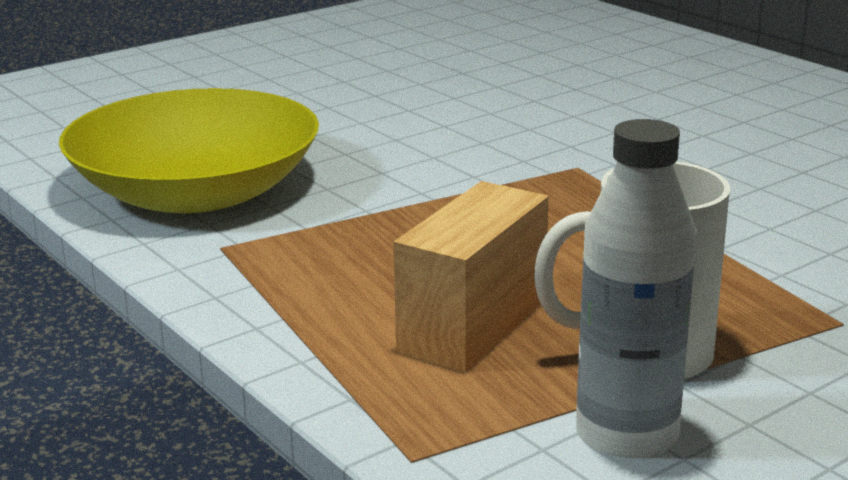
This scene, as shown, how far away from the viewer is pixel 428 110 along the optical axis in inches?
43.54

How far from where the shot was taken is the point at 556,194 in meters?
0.938

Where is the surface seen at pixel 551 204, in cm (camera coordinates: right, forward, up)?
(9.0, 92.2, 2.5)

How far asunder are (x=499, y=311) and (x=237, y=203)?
0.255m

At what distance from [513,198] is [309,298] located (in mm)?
142

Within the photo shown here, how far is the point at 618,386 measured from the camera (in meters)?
0.629

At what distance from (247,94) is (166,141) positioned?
72 millimetres

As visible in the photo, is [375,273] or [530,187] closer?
[375,273]

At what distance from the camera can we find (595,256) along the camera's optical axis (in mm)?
611

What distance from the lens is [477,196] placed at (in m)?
0.763

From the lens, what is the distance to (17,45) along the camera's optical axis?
13.326 feet

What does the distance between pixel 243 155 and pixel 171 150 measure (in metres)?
0.056

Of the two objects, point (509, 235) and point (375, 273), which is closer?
point (509, 235)

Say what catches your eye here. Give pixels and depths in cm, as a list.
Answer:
- bowl (190, 147): 100.5 cm
- block (468, 274): 69.4 cm

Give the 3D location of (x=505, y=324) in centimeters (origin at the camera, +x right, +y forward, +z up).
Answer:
(4.7, 75.0, -4.9)

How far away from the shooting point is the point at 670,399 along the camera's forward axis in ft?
2.089

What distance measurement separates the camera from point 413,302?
2.356 feet

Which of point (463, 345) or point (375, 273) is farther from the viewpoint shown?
point (375, 273)
